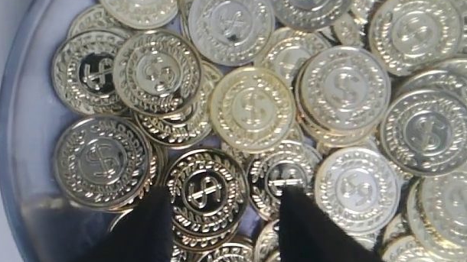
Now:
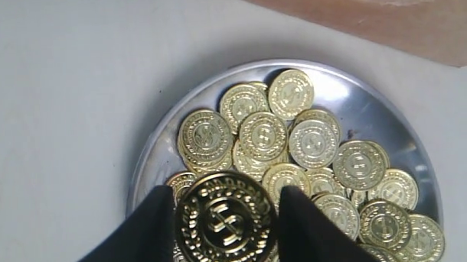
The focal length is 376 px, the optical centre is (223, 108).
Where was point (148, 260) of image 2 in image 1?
on the gripper
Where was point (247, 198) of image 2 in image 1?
moved
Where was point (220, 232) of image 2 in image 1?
moved
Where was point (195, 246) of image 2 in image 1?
moved
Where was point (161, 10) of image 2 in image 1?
out of view
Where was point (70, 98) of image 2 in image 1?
out of view
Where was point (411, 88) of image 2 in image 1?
out of view
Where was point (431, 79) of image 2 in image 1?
out of view
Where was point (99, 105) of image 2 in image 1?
out of view
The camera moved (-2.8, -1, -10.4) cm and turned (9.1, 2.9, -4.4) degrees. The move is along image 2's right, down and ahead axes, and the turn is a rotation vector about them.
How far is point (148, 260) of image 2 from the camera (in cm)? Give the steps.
In image 1: it moves with the camera, so can't triangulate
Estimated depth ~ 8.4 cm
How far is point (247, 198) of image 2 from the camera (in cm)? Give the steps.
In image 1: it moved, so can't triangulate
Estimated depth ~ 12.1 cm
